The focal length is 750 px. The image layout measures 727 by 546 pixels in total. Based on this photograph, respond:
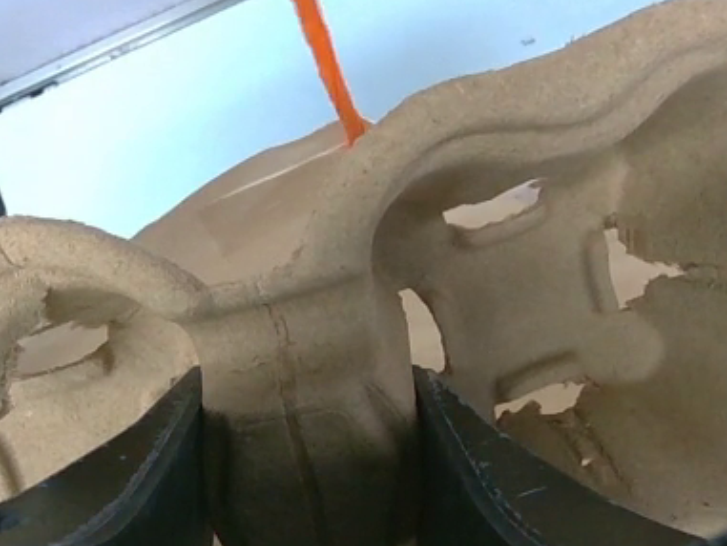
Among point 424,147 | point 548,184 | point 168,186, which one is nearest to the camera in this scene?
point 424,147

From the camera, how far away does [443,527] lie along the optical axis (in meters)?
0.096

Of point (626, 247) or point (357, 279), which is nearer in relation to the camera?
point (357, 279)

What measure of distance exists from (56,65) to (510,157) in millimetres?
464

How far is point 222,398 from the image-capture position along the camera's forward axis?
11.1 cm

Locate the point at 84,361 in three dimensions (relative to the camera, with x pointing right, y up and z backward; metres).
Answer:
(-0.054, -0.017, -0.141)

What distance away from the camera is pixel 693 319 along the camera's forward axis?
0.147 m

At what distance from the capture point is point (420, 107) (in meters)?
0.106

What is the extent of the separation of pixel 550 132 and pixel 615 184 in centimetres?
3.8

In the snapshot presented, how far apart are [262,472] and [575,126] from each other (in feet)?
0.231

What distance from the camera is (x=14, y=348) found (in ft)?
0.375

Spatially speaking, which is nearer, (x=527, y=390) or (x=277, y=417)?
(x=277, y=417)

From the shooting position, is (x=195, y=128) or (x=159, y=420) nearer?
(x=159, y=420)

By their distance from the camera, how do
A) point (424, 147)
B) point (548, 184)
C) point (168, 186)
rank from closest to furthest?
point (424, 147), point (548, 184), point (168, 186)

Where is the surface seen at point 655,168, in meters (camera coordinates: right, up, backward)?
(0.053, 0.019, -0.139)

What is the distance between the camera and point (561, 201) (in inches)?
5.62

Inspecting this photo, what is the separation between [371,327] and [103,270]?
0.132ft

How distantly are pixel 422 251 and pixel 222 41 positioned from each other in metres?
0.355

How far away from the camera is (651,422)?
5.90 inches

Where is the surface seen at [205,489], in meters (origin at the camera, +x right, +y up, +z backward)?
(-0.024, -0.032, -0.109)

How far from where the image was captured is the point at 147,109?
17.35 inches

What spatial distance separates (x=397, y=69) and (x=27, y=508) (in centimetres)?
39.9

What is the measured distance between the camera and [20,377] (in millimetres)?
139
